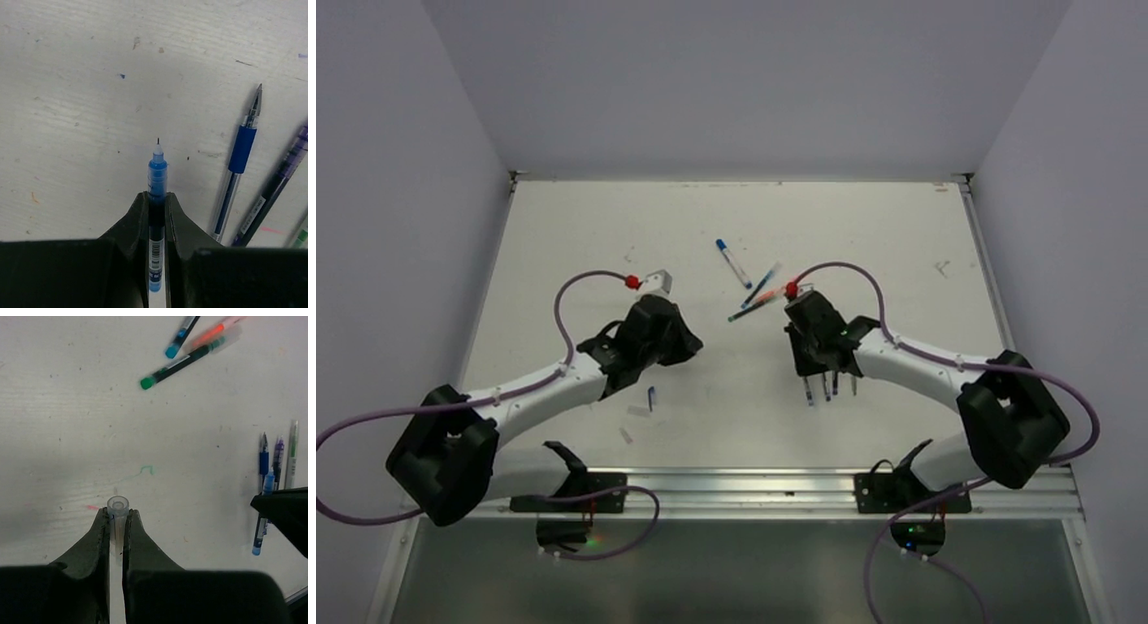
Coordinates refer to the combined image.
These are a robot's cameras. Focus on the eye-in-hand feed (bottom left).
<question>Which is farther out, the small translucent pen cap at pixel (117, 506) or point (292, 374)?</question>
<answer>point (292, 374)</answer>
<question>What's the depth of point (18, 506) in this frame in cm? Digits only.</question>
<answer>17.7</answer>
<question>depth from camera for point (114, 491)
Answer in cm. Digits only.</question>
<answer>22.1</answer>
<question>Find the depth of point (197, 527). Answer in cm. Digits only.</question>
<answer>28.4</answer>
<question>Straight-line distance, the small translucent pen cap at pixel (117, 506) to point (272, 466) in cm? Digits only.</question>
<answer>28.5</answer>
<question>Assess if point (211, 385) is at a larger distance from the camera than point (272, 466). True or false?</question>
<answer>False.</answer>
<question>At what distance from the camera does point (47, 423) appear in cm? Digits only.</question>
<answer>18.3</answer>
